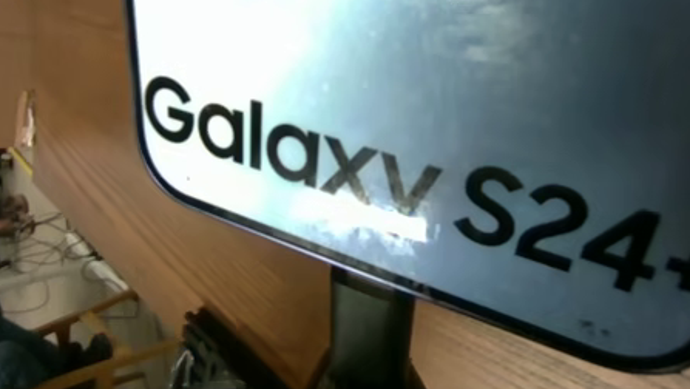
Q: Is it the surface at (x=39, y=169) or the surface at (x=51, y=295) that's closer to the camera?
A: surface at (x=39, y=169)
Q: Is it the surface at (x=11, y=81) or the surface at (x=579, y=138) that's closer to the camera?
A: surface at (x=579, y=138)
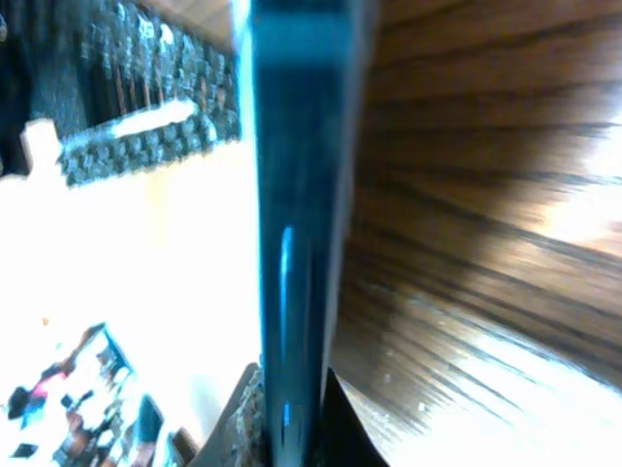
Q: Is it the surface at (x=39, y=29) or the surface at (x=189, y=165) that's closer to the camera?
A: surface at (x=39, y=29)
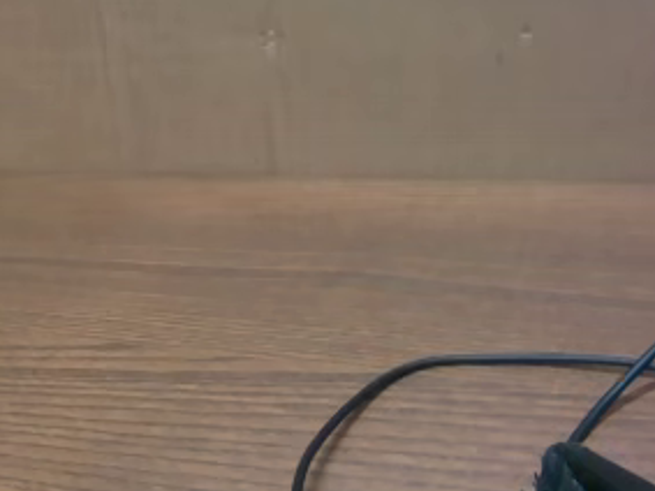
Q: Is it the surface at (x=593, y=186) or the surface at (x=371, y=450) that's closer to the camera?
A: surface at (x=371, y=450)
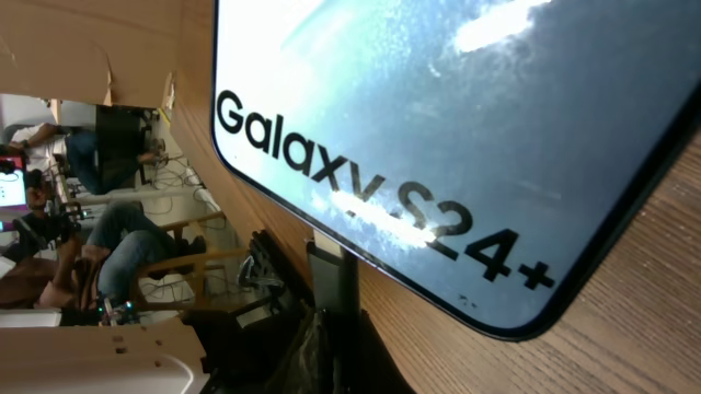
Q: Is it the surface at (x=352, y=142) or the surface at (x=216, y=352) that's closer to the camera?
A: surface at (x=352, y=142)
